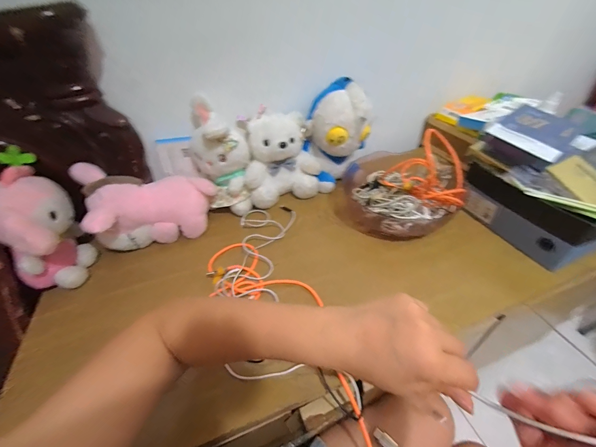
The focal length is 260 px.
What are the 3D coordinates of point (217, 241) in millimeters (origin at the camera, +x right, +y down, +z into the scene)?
(-180, 40, 589)

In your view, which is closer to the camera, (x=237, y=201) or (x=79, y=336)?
(x=79, y=336)

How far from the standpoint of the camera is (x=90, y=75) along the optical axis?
0.454 meters

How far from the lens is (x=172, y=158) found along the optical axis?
59.7 centimetres

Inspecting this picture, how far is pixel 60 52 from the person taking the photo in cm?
38.1

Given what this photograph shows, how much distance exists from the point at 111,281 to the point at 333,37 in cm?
96.2

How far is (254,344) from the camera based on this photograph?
25.7 centimetres

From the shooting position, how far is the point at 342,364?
0.224 metres

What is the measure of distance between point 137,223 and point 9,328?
0.267 meters

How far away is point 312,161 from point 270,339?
18.42 inches

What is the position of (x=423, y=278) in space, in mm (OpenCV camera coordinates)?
(243, 107, 510)

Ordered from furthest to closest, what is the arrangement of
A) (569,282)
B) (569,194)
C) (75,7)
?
(569,282), (569,194), (75,7)

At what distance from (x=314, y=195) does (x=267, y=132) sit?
0.646 feet

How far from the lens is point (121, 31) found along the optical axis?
0.478 metres

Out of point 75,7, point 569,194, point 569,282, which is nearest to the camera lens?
point 75,7

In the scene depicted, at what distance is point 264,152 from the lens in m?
0.577

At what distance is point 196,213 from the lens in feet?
1.874

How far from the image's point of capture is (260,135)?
1.879ft

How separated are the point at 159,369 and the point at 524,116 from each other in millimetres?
739

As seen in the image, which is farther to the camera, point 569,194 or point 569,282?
point 569,282

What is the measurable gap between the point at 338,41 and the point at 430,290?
33.89 inches

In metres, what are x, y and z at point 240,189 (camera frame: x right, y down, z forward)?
(-0.133, -0.079, 0.613)

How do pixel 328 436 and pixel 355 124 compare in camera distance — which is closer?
pixel 328 436
